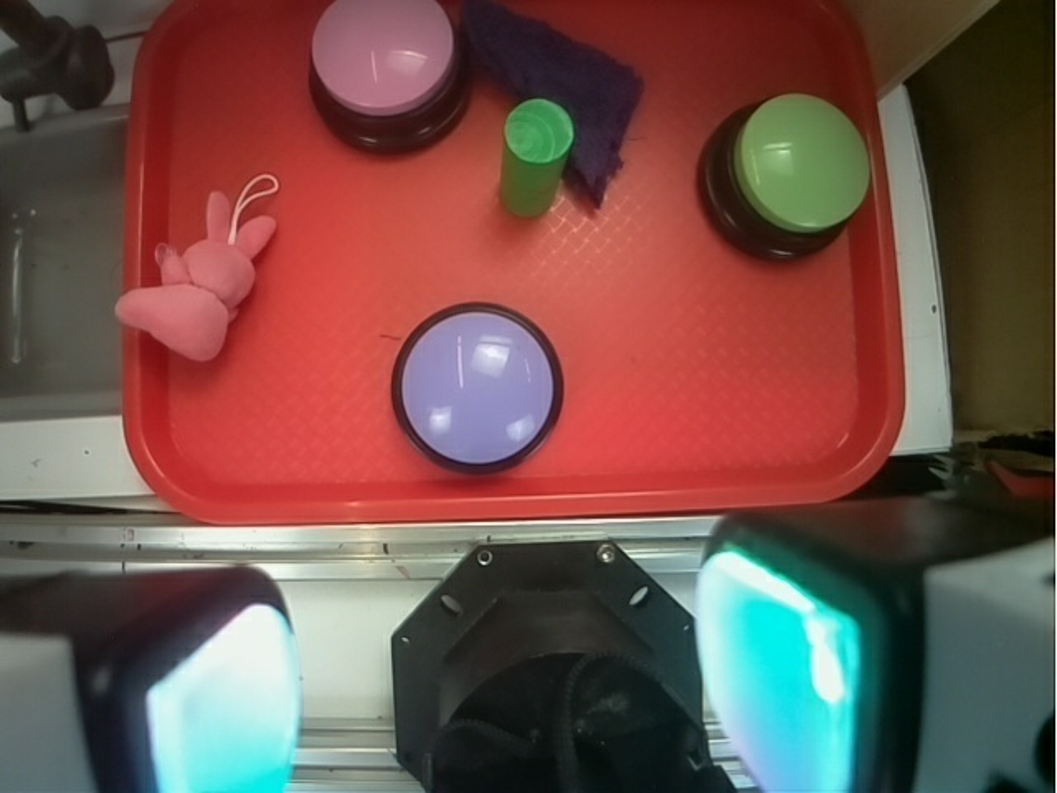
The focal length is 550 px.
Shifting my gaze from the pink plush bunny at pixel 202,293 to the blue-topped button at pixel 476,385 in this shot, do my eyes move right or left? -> right
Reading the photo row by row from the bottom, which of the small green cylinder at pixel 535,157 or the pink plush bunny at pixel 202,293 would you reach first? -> the pink plush bunny
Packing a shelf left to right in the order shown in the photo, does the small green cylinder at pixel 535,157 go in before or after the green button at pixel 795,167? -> before
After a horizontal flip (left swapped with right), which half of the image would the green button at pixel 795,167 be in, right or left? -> left
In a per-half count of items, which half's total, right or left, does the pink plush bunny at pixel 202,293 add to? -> left
